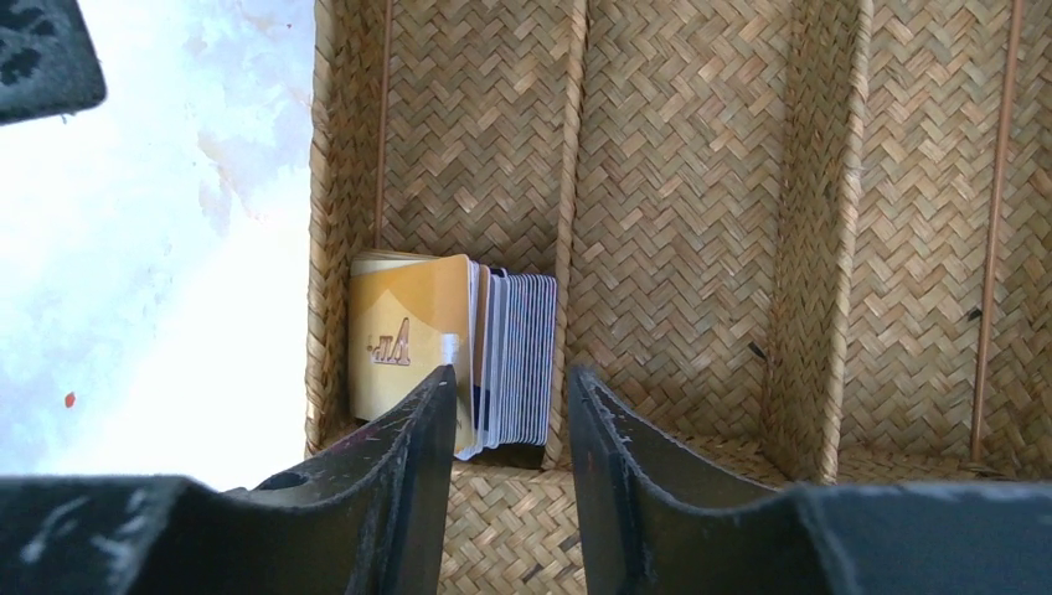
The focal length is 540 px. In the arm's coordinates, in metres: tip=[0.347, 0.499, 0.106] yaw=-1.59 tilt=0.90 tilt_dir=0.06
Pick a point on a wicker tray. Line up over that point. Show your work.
Wicker tray: at (713, 158)
Where the gripper would land: (518, 368)
Gap right in the picture ≈ 0.074 m
Gap up in the picture ≈ 0.082 m
Picture right, in the arm's axes = (cos(yaw), sin(yaw)) = (cos(-1.59), sin(-1.59)) = (-0.019, -1.000)
Picture up, in the arm's axes = (-sin(yaw), cos(yaw)) = (1.000, -0.019)
Move = gap right * picture right + gap up * picture up = 0.074 * (-0.019, -1.000) + 0.082 * (1.000, -0.019) = (0.081, -0.076) m
Goal = tip + move = (0.347, 0.499) + (0.081, -0.076) = (0.428, 0.423) m
Length of the move = sqrt(0.081^2 + (-0.076)^2) = 0.111 m
Lined up already (within 0.02 m)? 0.111 >= 0.02, so no
